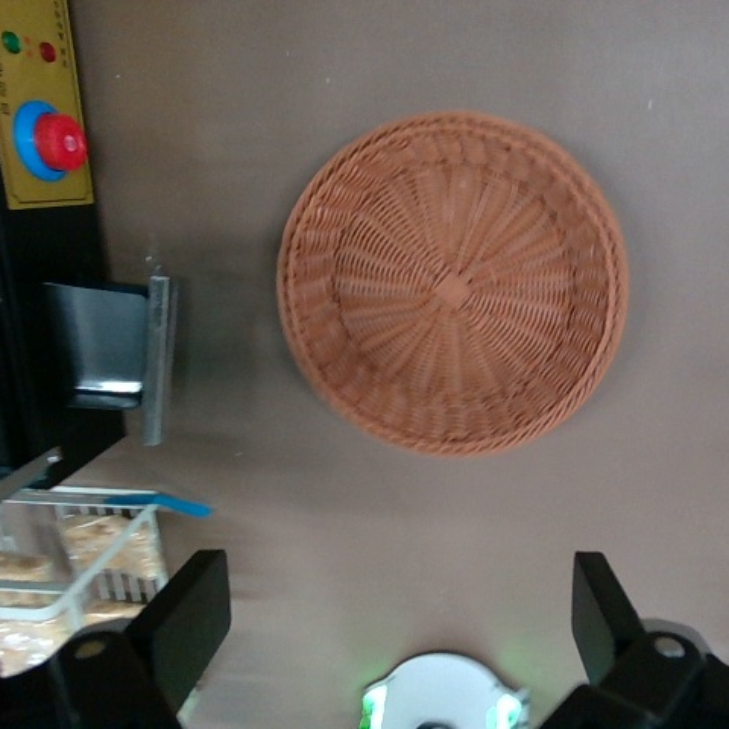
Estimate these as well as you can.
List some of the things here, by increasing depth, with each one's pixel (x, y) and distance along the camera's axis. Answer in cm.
round wicker basket: [450, 283], 53.2 cm
packaged bread: [85, 538], 65.5 cm
packaged bread: [97, 611], 67.1 cm

